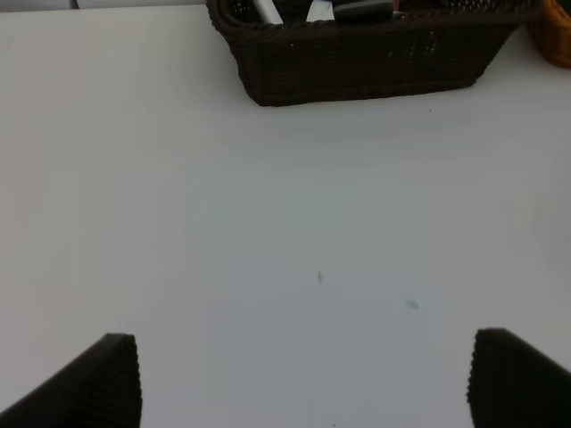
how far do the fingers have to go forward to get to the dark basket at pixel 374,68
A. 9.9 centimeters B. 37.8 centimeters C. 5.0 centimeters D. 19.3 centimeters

B. 37.8 centimeters

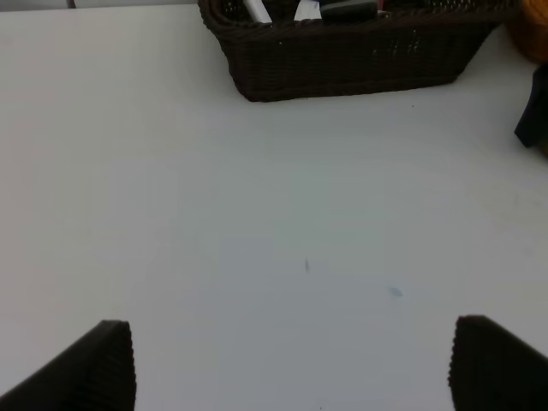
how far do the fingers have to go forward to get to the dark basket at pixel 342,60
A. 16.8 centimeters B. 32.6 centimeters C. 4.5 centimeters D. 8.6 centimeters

B. 32.6 centimeters

